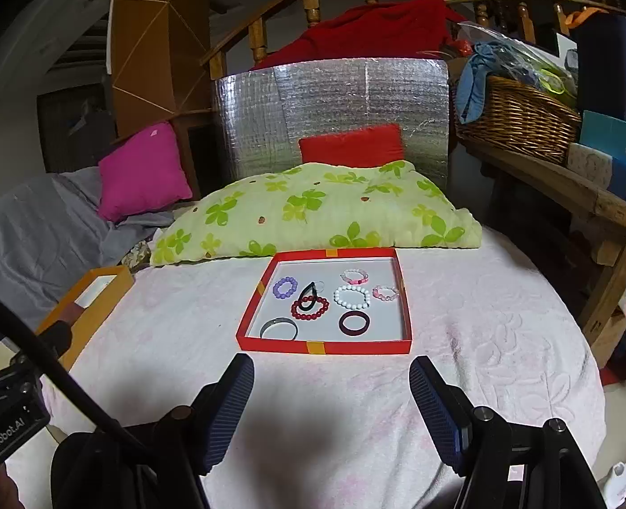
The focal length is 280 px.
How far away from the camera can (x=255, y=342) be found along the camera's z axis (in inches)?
15.64

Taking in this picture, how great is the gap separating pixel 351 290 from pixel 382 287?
2.38 inches

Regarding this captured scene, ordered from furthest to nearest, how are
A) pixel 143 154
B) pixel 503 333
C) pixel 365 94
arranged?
pixel 365 94
pixel 143 154
pixel 503 333

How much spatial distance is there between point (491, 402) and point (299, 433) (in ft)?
0.842

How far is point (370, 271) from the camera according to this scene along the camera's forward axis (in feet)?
1.823

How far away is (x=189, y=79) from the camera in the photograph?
0.967 meters

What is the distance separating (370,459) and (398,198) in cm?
57.2

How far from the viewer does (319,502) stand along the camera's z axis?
8.09 inches

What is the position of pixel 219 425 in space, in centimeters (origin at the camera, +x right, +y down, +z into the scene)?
(-3.2, 5.4, 7.3)

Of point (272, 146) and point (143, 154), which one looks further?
point (272, 146)

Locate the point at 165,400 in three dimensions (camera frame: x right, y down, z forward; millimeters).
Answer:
(-233, 215, 336)

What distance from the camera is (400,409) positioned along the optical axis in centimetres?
29.1

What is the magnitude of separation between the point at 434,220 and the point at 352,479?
1.843 feet

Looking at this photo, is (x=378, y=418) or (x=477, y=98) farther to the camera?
(x=477, y=98)

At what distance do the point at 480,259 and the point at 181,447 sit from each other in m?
0.676

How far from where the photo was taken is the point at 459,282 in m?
0.502

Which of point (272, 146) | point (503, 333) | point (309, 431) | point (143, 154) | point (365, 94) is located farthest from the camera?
point (272, 146)

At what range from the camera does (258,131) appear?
3.714 feet

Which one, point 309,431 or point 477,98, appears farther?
point 477,98

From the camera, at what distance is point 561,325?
1.153ft

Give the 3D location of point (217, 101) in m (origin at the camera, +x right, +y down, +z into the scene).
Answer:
(-0.445, -0.715, 1.080)

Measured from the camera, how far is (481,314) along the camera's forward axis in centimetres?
41.6

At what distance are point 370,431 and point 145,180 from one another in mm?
1028
